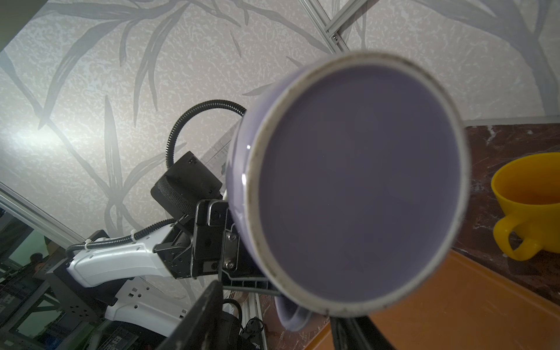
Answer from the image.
the surface at (481, 25) depth value	37.4 centimeters
the surface at (177, 303) to the surface at (114, 145) straight line	48.2 centimeters
the surface at (68, 68) observed depth	54.7 centimeters
